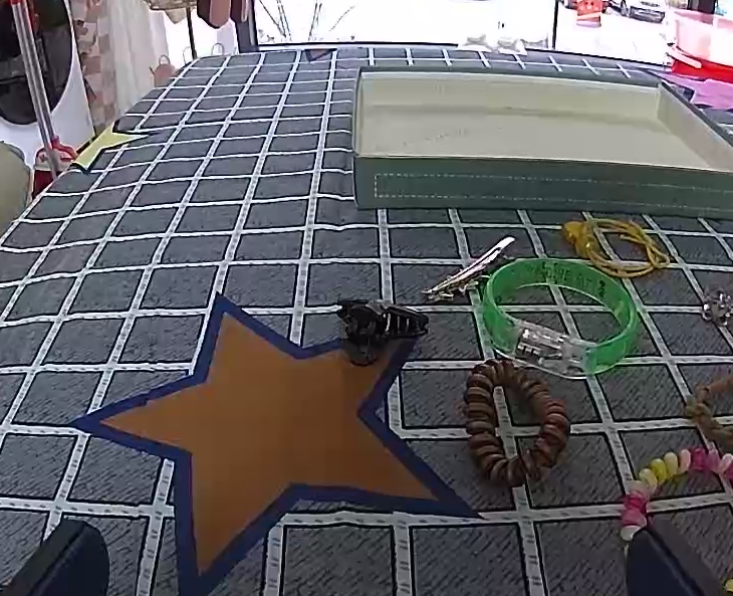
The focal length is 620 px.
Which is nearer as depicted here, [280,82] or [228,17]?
[280,82]

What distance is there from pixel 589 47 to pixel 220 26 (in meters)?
1.351

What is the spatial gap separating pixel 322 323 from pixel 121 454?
11.1cm

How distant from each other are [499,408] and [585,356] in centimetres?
4.5

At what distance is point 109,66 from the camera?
76.08 inches

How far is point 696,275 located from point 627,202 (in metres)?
0.073

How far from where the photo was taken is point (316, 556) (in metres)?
0.189

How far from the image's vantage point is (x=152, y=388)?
0.254 metres

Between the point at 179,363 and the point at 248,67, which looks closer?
the point at 179,363

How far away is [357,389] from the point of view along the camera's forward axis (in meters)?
0.253

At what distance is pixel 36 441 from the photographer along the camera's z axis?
229 millimetres

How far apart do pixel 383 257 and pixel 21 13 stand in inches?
51.84

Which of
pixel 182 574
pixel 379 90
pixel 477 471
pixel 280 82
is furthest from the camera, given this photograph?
pixel 280 82

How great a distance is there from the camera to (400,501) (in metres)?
0.207

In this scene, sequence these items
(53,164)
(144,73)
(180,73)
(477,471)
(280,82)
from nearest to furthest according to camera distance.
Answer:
(477,471) → (280,82) → (180,73) → (53,164) → (144,73)

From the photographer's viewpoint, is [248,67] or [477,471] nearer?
[477,471]

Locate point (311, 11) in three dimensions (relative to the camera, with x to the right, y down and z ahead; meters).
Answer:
(-0.206, -1.098, 2.188)

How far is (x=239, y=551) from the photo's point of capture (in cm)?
19.1

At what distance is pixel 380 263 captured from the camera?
12.81 inches

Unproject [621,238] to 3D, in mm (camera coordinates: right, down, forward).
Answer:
(152, -37, 348)

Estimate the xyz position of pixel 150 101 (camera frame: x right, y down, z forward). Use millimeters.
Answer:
(-220, -204, 586)

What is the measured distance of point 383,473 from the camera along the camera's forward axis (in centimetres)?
21.7

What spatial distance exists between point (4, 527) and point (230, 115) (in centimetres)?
42.6
